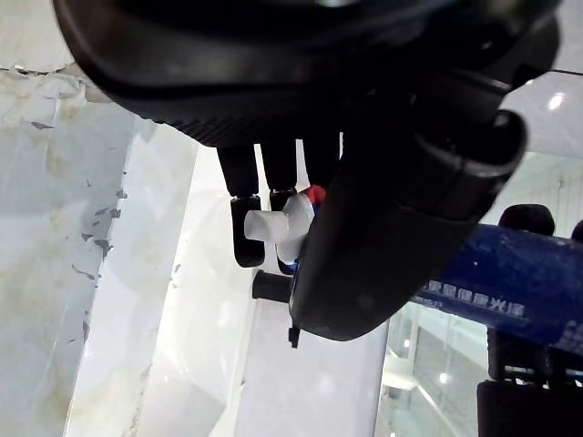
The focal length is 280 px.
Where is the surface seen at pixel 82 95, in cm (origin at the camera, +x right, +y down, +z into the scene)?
(-12.6, -7.7, 15.4)

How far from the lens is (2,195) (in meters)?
0.15

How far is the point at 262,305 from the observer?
63.1 cm

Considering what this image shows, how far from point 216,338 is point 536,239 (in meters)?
0.52

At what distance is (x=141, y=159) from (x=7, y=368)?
126 mm

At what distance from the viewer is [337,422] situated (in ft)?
1.94

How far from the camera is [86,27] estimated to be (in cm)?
4.2

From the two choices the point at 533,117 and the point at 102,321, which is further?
the point at 533,117

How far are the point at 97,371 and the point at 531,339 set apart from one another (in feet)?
0.67

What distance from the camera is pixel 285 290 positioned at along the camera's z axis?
0.56 meters

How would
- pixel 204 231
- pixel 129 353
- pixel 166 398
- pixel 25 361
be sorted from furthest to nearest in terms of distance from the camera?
pixel 204 231
pixel 166 398
pixel 129 353
pixel 25 361

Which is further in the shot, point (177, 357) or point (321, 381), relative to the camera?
point (321, 381)

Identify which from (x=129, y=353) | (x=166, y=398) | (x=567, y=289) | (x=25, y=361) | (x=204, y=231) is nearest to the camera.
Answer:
(x=567, y=289)

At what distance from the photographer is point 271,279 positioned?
575mm

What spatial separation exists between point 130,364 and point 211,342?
346mm

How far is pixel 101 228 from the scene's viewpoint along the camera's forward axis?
5.70 inches

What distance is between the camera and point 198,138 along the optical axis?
0.08m

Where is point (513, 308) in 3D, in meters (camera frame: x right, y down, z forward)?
(0.060, 0.022, 0.079)

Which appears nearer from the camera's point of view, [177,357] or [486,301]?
[486,301]

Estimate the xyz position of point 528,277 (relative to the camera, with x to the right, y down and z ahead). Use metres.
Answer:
(0.063, 0.013, 0.077)

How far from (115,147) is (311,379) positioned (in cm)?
59.7

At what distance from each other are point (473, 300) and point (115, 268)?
0.564 ft

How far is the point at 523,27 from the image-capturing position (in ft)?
0.12
